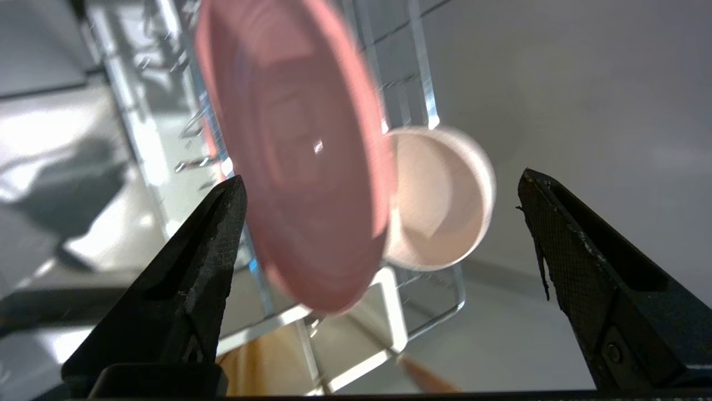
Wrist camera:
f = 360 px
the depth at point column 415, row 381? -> 28.0 centimeters.
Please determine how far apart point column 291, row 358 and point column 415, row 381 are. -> Roughly 9.9 centimeters.
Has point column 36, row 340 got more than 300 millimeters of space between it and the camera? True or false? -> true
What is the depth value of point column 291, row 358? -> It's roughly 29.0 centimeters from the lens.
